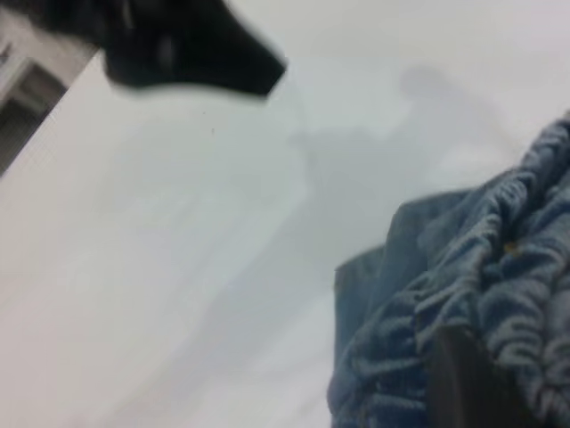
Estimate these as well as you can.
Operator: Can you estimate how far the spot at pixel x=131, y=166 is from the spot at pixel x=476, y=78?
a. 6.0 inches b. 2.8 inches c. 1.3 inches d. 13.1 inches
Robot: d
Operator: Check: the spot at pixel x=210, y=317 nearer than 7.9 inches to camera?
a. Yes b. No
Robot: b
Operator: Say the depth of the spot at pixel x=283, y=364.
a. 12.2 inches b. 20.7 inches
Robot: a
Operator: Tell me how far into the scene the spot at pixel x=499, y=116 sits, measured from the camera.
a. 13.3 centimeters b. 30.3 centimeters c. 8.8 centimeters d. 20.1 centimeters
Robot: b
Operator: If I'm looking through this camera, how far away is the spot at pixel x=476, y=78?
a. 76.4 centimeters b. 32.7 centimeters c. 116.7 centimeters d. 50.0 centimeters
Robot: b
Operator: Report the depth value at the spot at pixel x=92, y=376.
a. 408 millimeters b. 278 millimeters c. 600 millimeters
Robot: a
